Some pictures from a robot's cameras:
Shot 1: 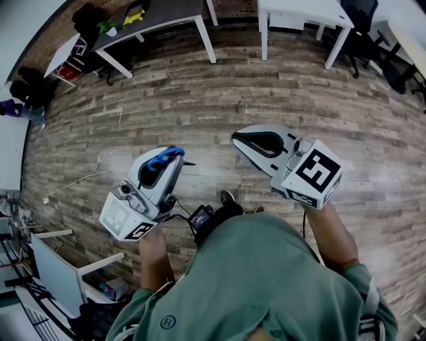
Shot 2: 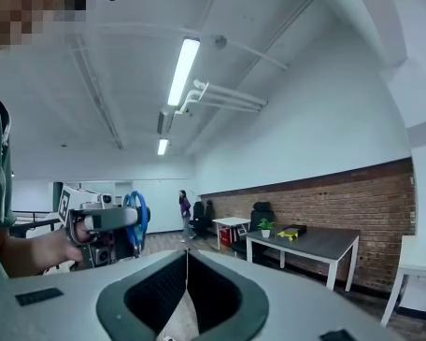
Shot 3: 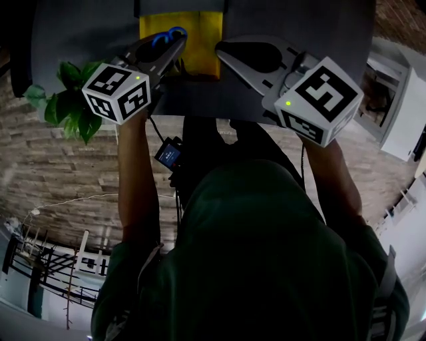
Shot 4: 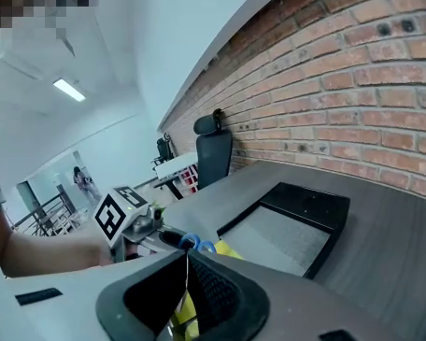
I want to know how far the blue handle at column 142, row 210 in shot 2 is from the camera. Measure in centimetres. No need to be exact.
Looks like 16 cm.
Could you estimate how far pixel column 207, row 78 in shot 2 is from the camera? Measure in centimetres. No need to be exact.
It's roughly 214 cm from the lens.
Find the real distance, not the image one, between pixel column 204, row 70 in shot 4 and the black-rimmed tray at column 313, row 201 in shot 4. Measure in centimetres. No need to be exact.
Around 100 cm, point to point.
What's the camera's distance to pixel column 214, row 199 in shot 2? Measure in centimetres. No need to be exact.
About 421 cm.
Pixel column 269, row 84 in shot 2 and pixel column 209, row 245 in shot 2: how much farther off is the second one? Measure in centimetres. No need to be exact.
Pixel column 209, row 245 in shot 2 is farther by 111 cm.
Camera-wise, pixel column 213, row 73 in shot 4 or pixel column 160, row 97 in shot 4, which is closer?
Looks like pixel column 213, row 73 in shot 4.
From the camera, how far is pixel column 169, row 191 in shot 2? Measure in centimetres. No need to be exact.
It's 477 cm away.
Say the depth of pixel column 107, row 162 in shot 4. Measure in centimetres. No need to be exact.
That's 323 cm.
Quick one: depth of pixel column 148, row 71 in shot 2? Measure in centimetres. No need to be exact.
The depth is 187 cm.
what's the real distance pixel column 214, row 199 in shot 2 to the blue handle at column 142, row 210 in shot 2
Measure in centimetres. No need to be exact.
Straight line: 414 cm.
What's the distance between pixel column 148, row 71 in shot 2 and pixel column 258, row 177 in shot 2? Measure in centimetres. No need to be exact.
My estimate is 253 cm.
